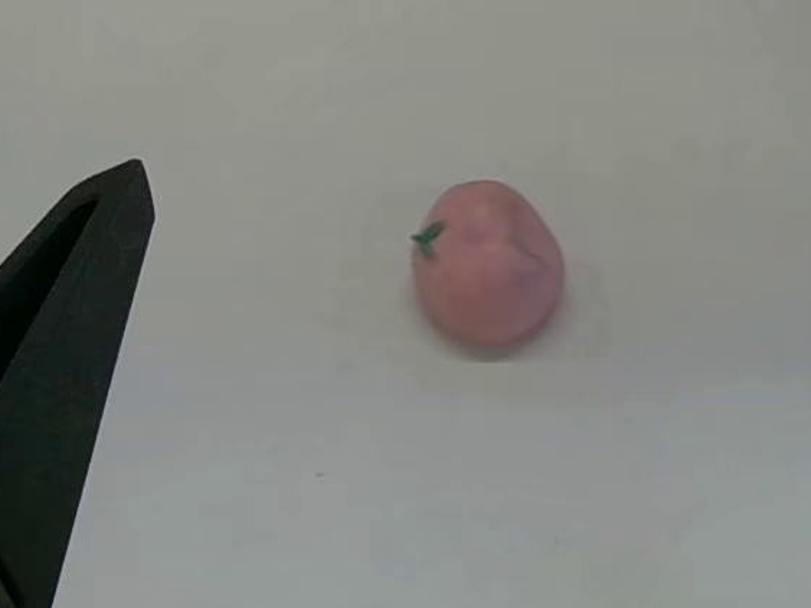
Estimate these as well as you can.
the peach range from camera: 17.3 in
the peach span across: 3.0 in
